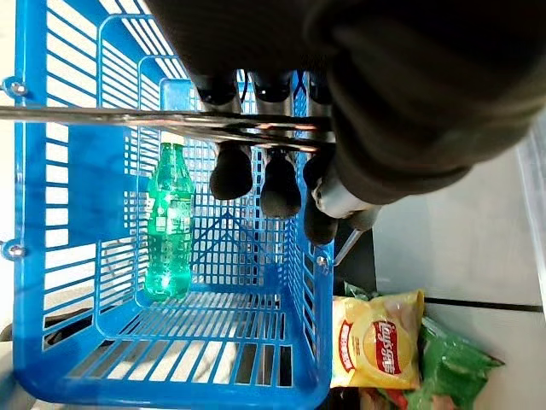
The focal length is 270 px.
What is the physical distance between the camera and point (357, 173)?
2.90 inches

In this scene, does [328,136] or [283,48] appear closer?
[283,48]

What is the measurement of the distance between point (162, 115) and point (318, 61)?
0.214ft

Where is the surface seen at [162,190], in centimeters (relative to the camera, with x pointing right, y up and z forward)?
(-14.2, 3.6, 32.8)

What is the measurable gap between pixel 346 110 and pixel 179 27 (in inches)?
1.73

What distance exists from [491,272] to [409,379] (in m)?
0.219

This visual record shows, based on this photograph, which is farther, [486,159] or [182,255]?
[182,255]

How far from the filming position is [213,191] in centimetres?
11.9

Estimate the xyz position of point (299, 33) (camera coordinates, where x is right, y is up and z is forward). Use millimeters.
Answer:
(5, 42, 61)

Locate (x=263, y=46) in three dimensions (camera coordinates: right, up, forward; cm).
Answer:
(-0.4, 4.3, 6.7)

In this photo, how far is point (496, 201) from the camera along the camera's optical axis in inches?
17.22

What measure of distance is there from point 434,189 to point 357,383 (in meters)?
0.510

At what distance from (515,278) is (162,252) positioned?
50.8cm

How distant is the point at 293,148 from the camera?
0.120 m

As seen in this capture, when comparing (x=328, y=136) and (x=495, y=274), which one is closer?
(x=328, y=136)

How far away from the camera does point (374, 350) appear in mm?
471

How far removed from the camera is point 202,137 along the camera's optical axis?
0.383 feet

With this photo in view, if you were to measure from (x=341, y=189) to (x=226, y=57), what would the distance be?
0.169 feet

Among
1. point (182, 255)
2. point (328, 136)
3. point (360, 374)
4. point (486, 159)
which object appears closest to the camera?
point (486, 159)

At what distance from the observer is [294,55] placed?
6.8cm

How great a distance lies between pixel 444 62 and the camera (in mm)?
45

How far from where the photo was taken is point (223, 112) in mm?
108

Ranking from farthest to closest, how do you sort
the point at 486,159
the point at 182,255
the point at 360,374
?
the point at 360,374 → the point at 182,255 → the point at 486,159
